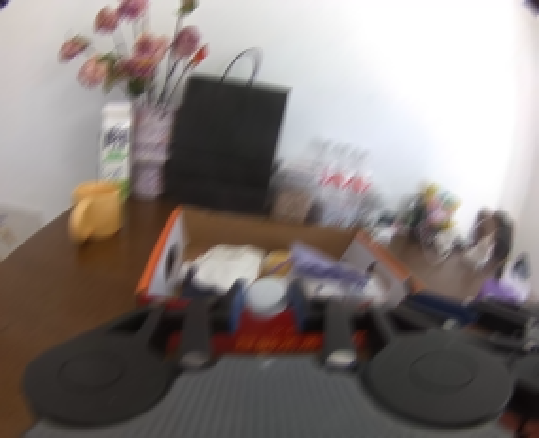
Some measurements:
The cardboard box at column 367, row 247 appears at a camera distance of 16 inches.
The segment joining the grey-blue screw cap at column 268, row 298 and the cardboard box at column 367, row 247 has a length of 13 inches.
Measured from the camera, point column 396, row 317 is 3 inches away.
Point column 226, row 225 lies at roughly 16 inches from the camera.
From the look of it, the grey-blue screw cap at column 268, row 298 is 5 inches from the camera.
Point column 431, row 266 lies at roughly 22 inches from the camera.
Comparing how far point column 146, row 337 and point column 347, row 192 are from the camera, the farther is point column 347, row 192.
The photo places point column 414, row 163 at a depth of 30 inches.
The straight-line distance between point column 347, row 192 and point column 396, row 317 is 27 inches.
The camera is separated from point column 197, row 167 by 23 inches.
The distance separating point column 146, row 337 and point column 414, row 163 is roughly 36 inches.
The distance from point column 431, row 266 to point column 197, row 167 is 25 inches.
